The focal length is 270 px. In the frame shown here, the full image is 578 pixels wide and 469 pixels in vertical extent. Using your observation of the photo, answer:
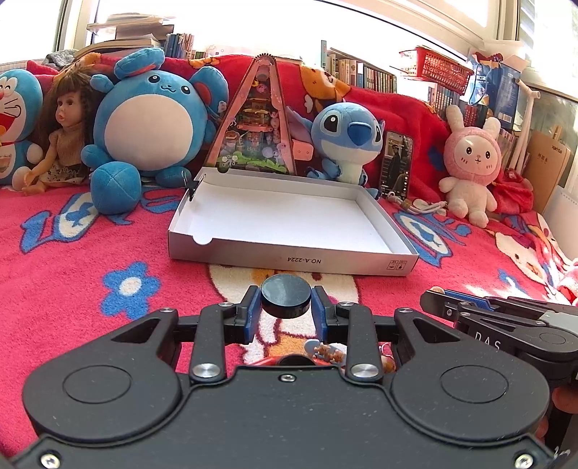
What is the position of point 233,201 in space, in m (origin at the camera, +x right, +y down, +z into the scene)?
(-0.086, -0.042, 0.427)

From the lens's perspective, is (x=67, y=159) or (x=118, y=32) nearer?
(x=67, y=159)

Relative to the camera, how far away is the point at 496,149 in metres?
0.514

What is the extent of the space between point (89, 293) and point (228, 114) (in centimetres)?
34.8

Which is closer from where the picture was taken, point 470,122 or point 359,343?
point 359,343

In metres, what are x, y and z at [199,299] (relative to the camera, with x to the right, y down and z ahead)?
(-0.083, 0.069, 0.241)

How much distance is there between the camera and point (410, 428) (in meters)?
0.039

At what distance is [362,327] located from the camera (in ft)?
0.274

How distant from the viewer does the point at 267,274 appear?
0.957 feet

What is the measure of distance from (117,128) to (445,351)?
44.9cm

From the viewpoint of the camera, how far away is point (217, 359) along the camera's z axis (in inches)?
2.55

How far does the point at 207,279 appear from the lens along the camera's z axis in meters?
0.267

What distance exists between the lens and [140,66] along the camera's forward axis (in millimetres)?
328

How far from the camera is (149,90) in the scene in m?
0.346

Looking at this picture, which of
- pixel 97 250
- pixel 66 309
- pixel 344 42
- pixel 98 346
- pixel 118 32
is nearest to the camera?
pixel 98 346

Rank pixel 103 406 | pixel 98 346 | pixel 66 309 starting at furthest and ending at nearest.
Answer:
pixel 66 309 → pixel 98 346 → pixel 103 406

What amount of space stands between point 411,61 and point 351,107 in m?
0.341

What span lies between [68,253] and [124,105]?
233 millimetres

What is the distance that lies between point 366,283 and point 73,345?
0.316m

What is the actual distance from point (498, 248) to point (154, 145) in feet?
2.338

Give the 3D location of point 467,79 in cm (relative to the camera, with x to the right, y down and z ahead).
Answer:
(52.9, -43.2, 56.9)

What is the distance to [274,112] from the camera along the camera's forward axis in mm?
447

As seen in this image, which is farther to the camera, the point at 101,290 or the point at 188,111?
the point at 188,111
